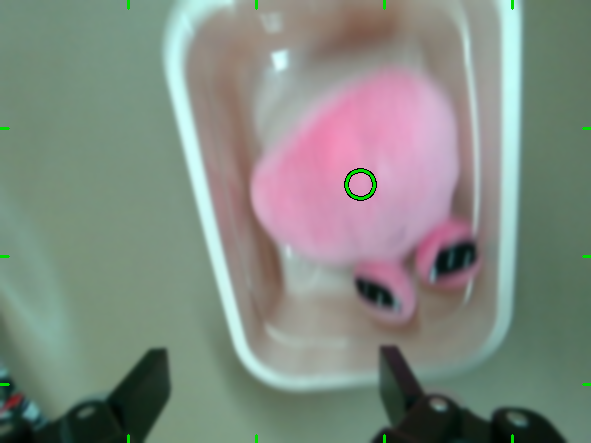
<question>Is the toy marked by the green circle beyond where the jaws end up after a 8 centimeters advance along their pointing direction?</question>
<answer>Yes</answer>
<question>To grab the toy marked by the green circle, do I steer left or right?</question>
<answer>Right</answer>
